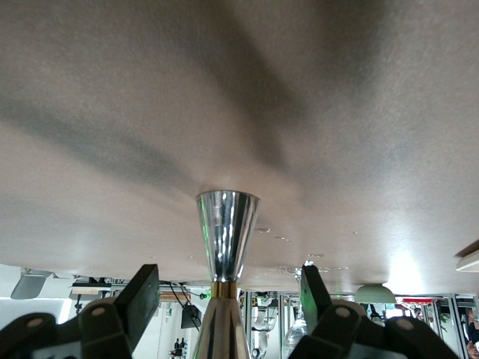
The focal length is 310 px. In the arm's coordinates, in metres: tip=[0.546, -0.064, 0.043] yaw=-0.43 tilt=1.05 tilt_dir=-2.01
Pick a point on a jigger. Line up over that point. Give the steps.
Jigger: pixel (227, 210)
Where the gripper would land: (229, 288)
Error right in the picture ~ -0.001 m
Error up in the picture ~ 0.010 m
Picture right, in the arm's axes = (cos(yaw), sin(yaw)) = (cos(-0.43), sin(-0.43)) = (0.909, -0.417)
Picture up, in the arm's axes = (-sin(yaw), cos(yaw)) = (0.417, 0.909)
Move = error right * picture right + error up * picture up = -0.001 * (0.909, -0.417) + 0.010 * (0.417, 0.909) = (0.003, 0.010) m
New position = tip + move = (0.546, -0.064) + (0.003, 0.010) = (0.549, -0.054) m
Length of the move = sqrt(0.003**2 + 0.010**2) = 0.010 m
Lined up already (within 0.02 m)? 0.010 < 0.02, so yes
